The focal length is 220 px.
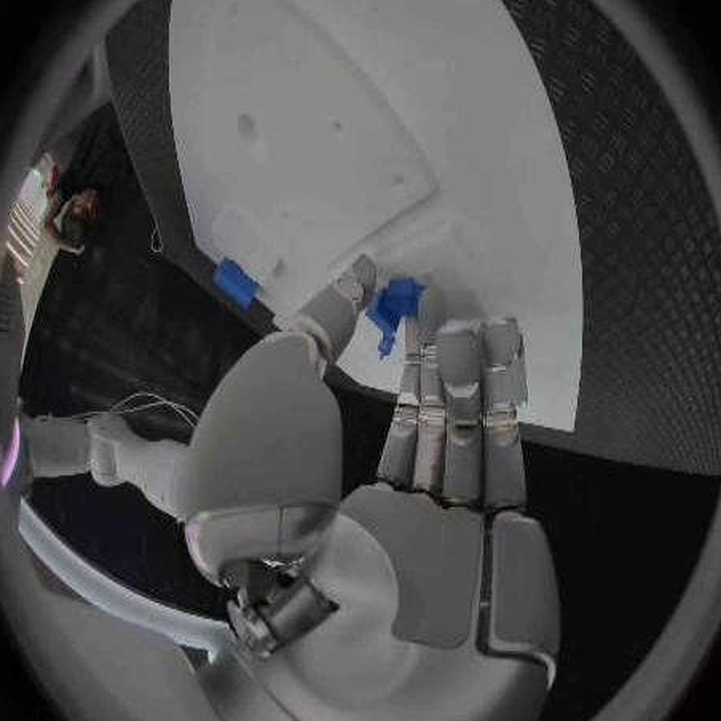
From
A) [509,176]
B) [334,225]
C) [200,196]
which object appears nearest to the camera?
[509,176]

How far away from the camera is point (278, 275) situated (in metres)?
0.213

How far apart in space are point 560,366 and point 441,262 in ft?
0.343

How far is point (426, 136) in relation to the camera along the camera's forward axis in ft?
0.206

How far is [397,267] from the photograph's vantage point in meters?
0.119

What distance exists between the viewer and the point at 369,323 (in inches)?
7.82

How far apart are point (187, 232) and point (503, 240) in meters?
0.399

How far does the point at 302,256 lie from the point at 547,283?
16.1 centimetres

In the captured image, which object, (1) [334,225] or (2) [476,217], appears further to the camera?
(1) [334,225]

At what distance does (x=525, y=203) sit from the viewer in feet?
0.199

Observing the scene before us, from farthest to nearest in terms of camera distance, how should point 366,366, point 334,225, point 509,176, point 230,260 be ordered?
point 366,366 → point 230,260 → point 334,225 → point 509,176

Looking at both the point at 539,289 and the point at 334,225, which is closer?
the point at 539,289

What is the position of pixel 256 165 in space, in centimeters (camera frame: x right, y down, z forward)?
(-6.3, -9.4, 10.1)

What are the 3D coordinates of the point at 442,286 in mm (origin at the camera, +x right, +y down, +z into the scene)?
(45, -33, 111)

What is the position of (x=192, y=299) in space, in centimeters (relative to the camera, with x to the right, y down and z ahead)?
(-49.7, -14.6, 51.6)

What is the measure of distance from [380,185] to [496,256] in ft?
0.197

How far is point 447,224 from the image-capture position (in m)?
0.088

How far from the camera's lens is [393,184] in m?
0.078

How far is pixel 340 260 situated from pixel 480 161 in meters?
0.104

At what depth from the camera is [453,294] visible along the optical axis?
11.1cm

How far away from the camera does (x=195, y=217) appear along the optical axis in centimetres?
19.5

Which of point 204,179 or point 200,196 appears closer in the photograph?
point 204,179
